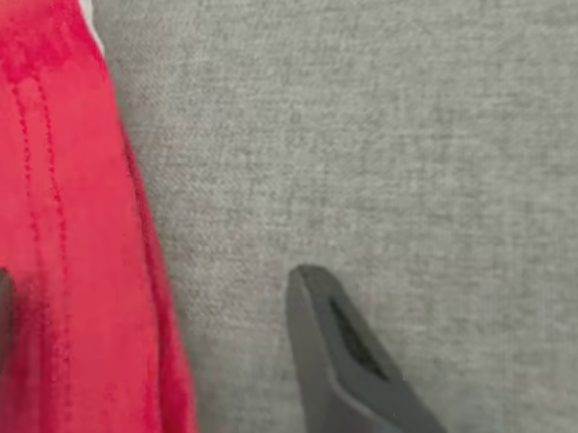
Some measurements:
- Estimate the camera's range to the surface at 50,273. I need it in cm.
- 10.3 cm
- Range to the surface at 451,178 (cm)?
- 11.4 cm
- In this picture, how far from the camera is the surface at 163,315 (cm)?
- 10.6 cm
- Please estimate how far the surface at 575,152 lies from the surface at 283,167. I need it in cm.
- 4.4 cm
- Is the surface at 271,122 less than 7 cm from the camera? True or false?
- false
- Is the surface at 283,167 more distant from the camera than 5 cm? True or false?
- true
